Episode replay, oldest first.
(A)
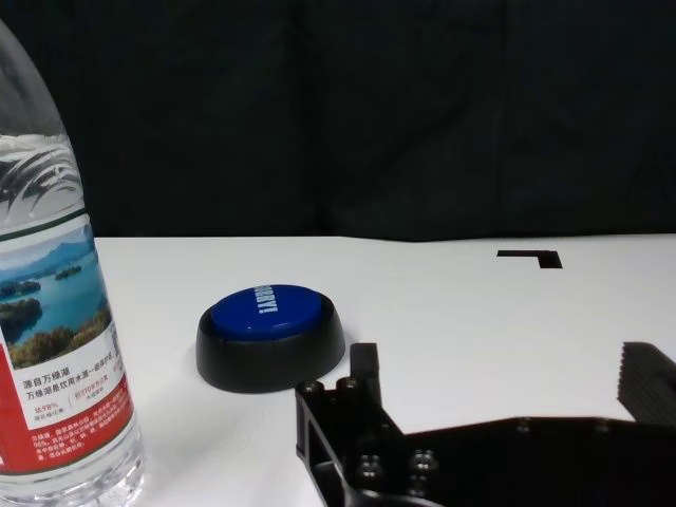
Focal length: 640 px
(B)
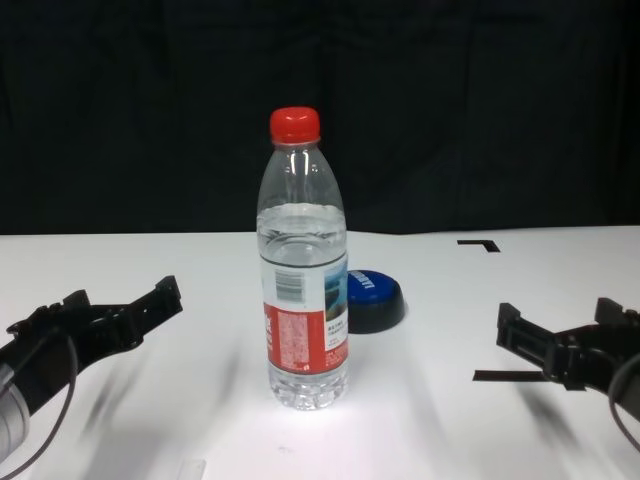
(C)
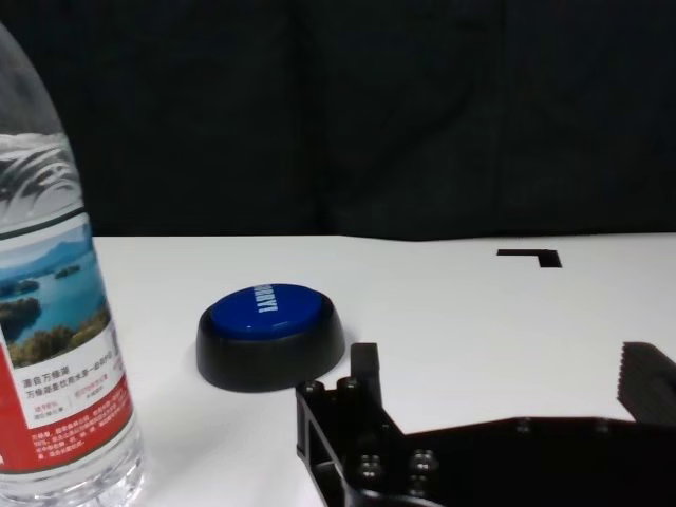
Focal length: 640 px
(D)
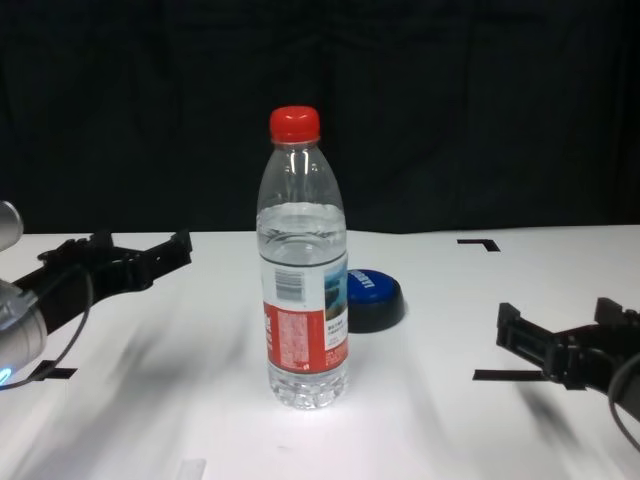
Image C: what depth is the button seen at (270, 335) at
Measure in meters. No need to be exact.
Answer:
0.34
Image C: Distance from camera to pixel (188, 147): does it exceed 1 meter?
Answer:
No
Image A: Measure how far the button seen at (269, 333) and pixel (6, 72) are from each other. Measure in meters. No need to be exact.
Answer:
0.18
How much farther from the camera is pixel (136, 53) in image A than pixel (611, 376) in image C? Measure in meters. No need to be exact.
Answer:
0.22
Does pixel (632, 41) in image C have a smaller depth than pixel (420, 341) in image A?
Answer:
No
